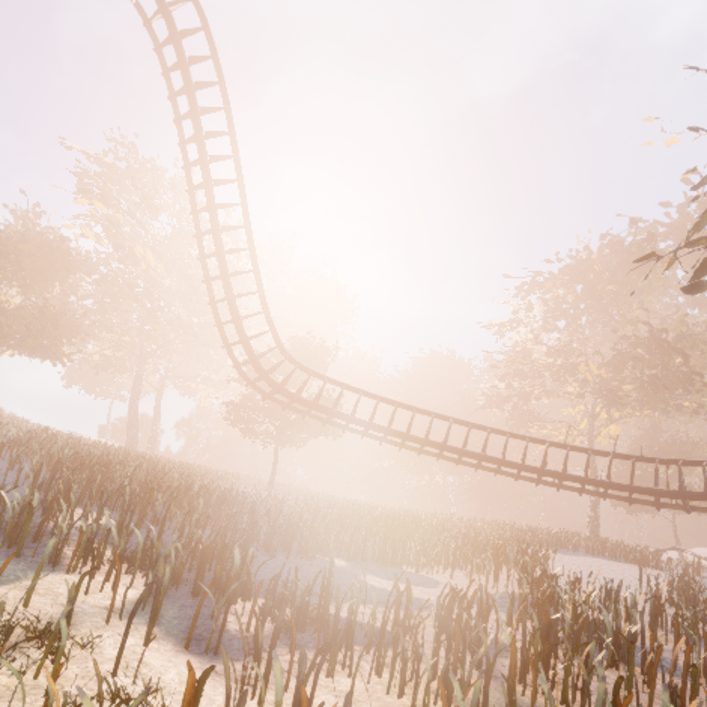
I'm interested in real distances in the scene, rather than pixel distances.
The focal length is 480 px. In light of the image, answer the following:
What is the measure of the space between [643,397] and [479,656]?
3593 centimetres

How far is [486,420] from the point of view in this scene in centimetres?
7446

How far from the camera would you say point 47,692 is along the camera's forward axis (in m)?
4.39

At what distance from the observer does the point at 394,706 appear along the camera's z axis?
237 inches

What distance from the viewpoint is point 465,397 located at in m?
76.9

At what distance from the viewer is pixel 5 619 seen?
6233 millimetres

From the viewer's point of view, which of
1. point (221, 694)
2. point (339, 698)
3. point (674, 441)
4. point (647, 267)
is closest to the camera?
point (221, 694)

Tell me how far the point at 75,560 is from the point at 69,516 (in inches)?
114

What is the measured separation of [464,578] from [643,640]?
7710 millimetres

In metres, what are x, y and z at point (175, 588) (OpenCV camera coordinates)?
(-3.27, 4.35, 8.60)

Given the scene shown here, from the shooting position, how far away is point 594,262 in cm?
4174

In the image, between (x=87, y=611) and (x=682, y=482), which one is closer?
(x=87, y=611)

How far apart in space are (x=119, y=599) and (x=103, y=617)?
2.56 feet

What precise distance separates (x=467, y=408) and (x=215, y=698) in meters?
75.7

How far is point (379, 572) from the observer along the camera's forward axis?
47.1ft

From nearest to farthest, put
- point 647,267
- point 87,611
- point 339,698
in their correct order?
point 339,698 → point 87,611 → point 647,267

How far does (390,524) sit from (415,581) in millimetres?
9674

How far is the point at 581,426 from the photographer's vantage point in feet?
147

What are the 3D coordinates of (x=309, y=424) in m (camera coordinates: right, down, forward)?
(-3.04, 5.06, 32.99)

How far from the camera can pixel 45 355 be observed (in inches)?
1241

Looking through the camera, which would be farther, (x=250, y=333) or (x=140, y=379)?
(x=250, y=333)

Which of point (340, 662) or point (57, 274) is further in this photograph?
point (57, 274)

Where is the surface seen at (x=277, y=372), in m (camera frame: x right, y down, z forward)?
(-5.12, 1.41, 32.70)
